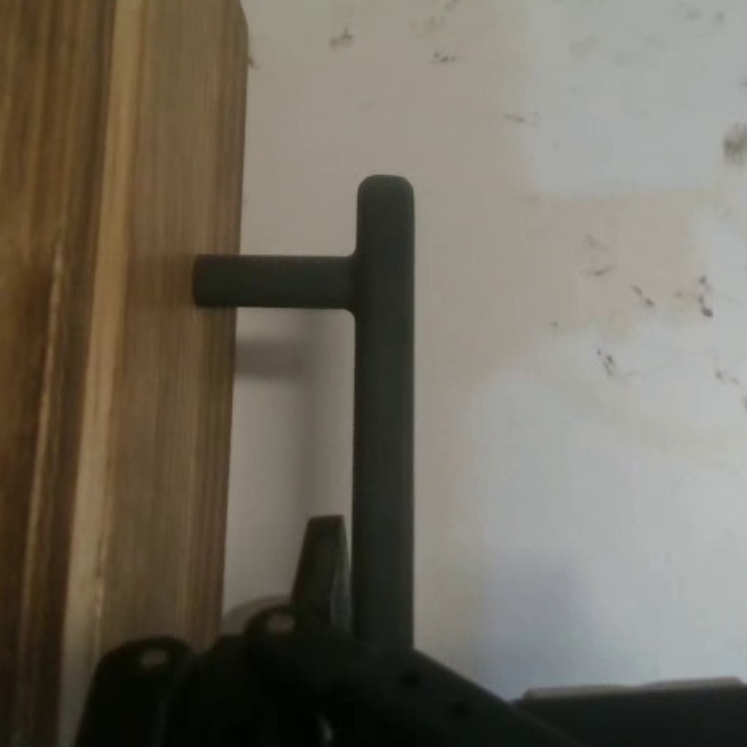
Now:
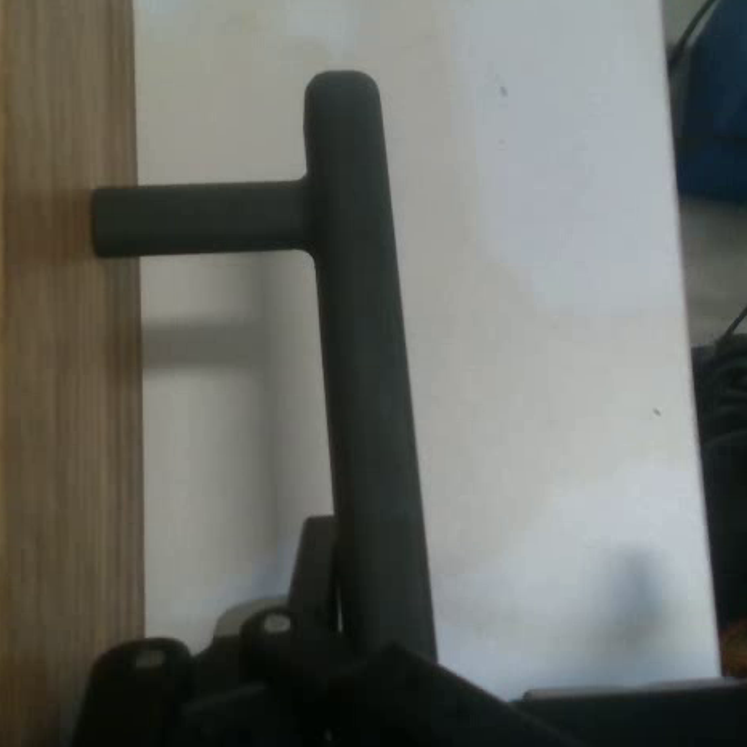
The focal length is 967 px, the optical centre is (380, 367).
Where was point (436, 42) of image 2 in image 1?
out of view
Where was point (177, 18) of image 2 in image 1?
out of view
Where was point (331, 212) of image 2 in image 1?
moved
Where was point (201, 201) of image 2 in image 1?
moved
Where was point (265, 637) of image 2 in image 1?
on the gripper
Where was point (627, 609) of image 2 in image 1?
out of view
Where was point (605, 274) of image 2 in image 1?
out of view
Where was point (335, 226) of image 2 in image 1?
moved
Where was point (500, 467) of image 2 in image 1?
out of view
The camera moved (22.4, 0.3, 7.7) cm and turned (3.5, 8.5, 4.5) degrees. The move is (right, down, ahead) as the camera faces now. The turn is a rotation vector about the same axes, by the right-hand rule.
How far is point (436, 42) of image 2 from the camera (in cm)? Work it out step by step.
In image 1: out of view, so can't triangulate
Estimated depth ≈ 27.9 cm
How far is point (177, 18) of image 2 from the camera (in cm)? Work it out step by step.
In image 1: out of view, so can't triangulate
Estimated depth ≈ 27.4 cm
